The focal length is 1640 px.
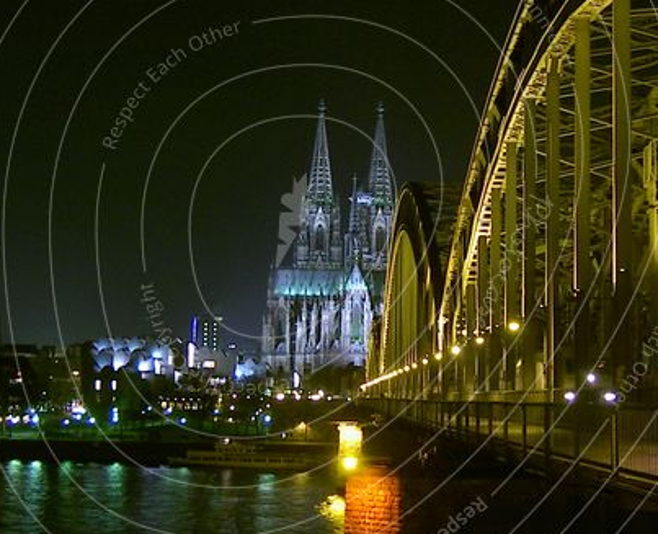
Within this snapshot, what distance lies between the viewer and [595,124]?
5875cm

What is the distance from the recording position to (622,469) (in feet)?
66.4

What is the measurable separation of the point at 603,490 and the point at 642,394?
6.04 metres

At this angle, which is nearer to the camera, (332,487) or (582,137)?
(582,137)

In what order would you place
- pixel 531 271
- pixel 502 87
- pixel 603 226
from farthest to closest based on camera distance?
pixel 603 226, pixel 502 87, pixel 531 271

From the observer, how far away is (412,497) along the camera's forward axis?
951 inches

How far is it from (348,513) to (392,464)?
5.17 ft

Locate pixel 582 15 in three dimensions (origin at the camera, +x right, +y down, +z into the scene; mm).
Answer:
(6313, -6275, 41052)

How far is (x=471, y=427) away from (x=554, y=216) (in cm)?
1161

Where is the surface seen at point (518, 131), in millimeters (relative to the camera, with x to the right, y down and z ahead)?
(6125, -4384, 53178)

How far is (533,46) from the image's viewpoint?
1951 inches

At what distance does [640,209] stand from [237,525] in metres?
18.1

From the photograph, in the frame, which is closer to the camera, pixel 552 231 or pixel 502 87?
pixel 552 231

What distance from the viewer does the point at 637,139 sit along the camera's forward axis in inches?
2352

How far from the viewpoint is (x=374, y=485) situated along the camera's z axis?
25166mm

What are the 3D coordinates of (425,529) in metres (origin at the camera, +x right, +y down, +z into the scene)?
(1.39, 3.81, 23.78)

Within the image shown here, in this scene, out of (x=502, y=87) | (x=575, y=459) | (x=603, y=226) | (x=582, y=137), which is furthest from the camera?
(x=603, y=226)

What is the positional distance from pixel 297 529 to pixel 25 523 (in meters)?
8.91

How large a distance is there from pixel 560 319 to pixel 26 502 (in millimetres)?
30024

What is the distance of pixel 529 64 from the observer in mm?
49266

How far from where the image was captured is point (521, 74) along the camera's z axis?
50953 mm

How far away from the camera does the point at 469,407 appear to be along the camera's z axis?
37.6 m
